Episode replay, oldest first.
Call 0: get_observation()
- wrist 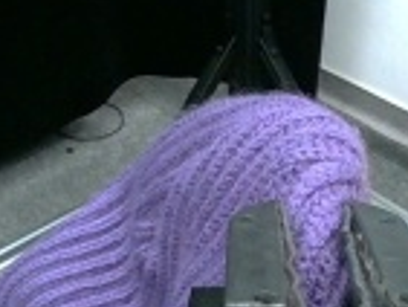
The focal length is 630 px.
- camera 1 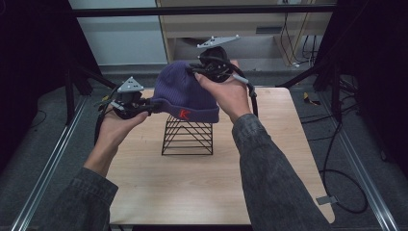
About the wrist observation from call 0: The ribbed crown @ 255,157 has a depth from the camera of 0.14 m.
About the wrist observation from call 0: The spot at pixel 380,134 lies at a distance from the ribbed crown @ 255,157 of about 1.61 m.
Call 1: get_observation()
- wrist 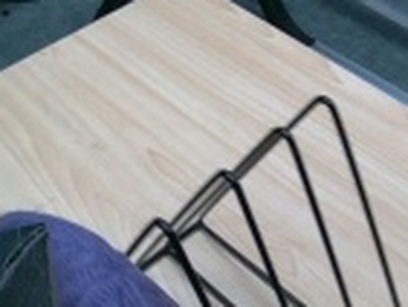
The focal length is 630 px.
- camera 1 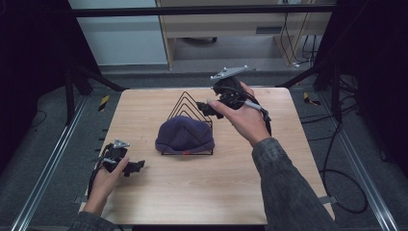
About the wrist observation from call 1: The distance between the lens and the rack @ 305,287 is 0.40 m.
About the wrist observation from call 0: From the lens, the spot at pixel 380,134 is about 1.68 m away.
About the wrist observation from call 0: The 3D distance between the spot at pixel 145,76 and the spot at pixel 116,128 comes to 0.18 m.
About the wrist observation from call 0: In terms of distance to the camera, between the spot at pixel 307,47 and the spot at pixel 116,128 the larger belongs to the spot at pixel 116,128.
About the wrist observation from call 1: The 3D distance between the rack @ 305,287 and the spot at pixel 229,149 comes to 0.13 m.
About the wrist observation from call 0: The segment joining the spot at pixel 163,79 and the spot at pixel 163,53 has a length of 0.18 m.
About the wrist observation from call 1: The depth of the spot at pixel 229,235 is 0.43 m.
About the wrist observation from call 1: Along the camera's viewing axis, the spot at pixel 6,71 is 0.56 m out.
